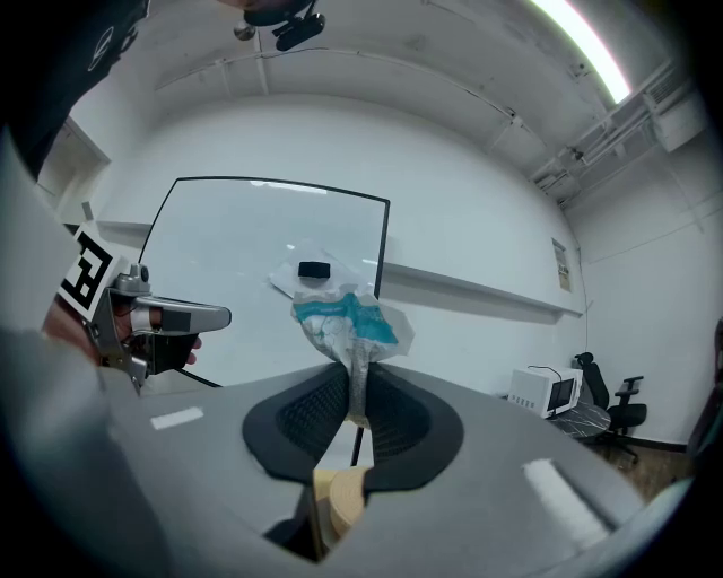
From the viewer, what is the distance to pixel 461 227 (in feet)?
3.29

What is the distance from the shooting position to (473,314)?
3.499 ft

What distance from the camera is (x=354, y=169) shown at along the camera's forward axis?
3.136ft

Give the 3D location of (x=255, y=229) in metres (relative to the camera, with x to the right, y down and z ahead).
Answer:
(-0.429, -0.227, 0.612)

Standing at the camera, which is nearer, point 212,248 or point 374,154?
point 212,248

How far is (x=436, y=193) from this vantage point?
1.03m

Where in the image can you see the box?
(336, 496)

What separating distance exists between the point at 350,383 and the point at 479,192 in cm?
164.5

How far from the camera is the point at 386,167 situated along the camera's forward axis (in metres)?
1.01

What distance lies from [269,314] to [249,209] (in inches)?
18.19

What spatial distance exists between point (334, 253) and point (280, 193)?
0.38m

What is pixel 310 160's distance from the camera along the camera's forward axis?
0.92 m

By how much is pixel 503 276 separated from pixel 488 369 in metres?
0.68

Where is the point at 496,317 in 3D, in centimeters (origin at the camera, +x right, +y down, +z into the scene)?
(103.1, 24.7, 110.1)

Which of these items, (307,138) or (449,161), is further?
(449,161)

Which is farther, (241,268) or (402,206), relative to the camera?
(402,206)

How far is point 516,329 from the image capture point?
112.2cm

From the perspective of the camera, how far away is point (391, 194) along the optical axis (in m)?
0.96
